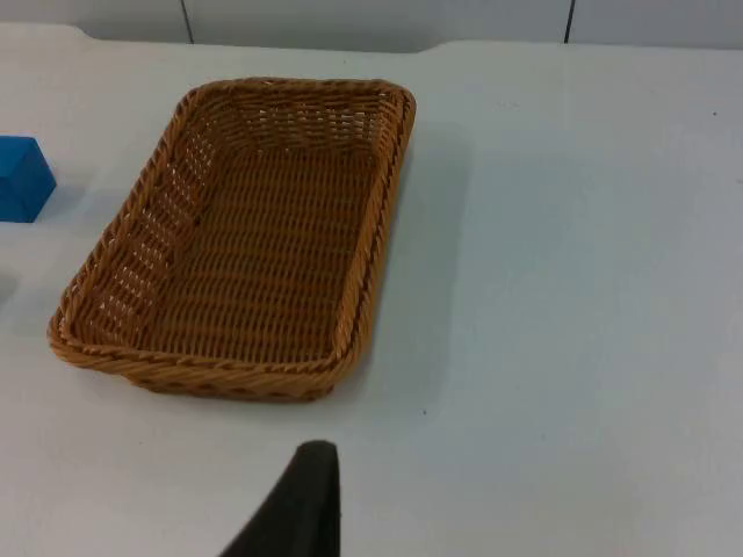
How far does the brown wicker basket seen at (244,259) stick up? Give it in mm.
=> About 65 millimetres
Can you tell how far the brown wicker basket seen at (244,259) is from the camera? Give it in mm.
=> About 525 millimetres
